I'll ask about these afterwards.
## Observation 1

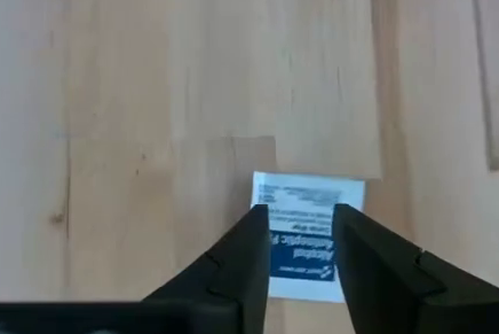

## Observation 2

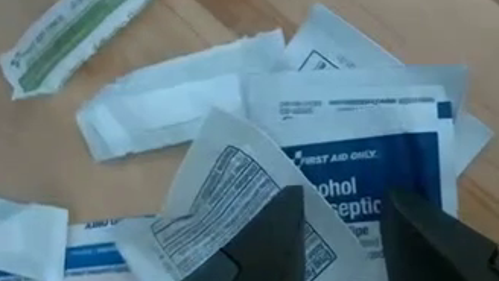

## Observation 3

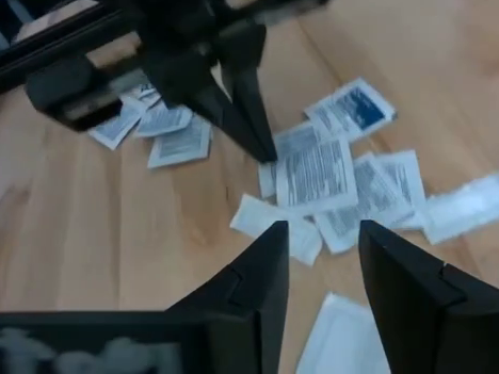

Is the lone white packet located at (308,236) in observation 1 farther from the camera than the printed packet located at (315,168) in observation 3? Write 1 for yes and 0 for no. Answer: 0
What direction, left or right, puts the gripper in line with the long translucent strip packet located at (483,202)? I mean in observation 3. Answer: right
